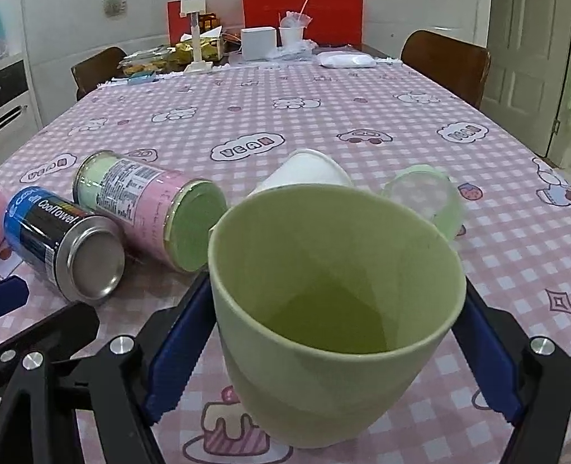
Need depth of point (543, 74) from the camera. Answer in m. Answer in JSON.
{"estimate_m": 1.543}
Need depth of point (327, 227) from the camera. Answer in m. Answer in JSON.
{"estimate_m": 0.130}
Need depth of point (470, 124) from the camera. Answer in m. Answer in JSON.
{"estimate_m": 0.446}
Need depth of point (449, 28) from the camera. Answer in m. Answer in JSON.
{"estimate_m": 1.178}
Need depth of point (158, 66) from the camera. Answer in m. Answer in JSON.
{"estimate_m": 0.838}
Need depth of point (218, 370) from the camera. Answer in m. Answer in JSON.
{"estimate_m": 0.187}
